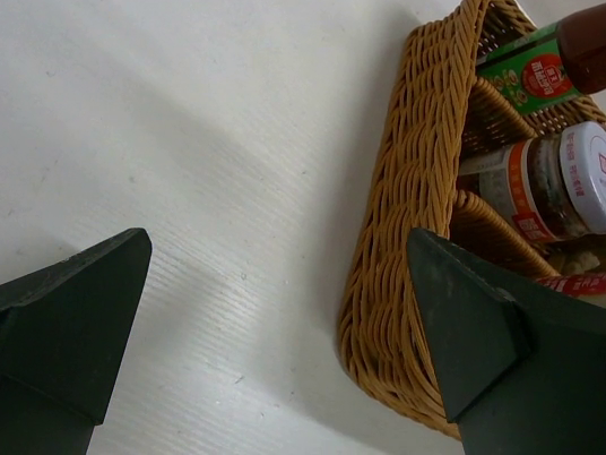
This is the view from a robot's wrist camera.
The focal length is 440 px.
Input: Must the jaws be moved left so they line up with the short red-white-lidded jar seen at (x=559, y=188)?
Output: No.
Input: How far is the short red-white-lidded jar seen at (x=559, y=188) in front of your fingers, counting only the direction they point? A rough figure will do. Write numbers in words.
Output: Six centimetres.
